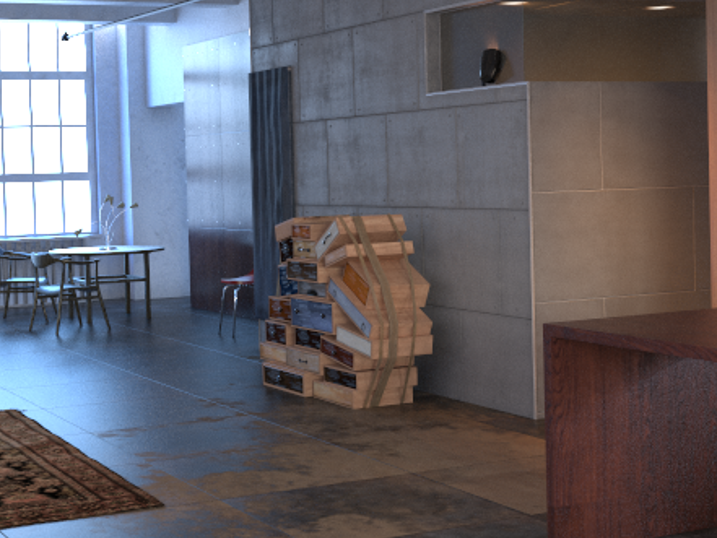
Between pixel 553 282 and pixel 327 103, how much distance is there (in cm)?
313

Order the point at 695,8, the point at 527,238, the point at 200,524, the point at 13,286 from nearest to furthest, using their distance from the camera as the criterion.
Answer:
the point at 200,524 → the point at 527,238 → the point at 695,8 → the point at 13,286

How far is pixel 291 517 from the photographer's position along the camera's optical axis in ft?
22.3

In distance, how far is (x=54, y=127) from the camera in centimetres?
1859

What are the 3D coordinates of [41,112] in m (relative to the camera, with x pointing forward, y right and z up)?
(18.49, -4.10, 2.02)

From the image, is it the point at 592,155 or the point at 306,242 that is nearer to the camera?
the point at 592,155

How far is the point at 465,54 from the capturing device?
988 centimetres

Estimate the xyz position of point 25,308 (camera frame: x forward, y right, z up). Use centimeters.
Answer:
(1795, -417, -49)

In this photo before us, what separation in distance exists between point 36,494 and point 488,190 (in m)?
3.73

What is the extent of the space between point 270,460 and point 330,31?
4489mm

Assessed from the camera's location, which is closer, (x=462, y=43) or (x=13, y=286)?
(x=462, y=43)

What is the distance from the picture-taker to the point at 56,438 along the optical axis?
8811 mm

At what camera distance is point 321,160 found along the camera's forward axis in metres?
11.7

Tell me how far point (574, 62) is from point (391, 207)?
6.44ft

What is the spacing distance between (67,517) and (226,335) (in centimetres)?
747

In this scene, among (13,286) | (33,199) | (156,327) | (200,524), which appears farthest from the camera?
(33,199)

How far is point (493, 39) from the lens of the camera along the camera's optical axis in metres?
9.56

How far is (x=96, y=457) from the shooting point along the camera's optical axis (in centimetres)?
833

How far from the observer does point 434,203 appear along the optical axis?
10163 millimetres

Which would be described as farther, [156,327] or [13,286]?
[13,286]

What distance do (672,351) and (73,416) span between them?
17.9 feet

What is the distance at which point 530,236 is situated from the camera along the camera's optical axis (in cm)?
912

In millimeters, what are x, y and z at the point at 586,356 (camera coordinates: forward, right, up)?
(6056, 952, -366)
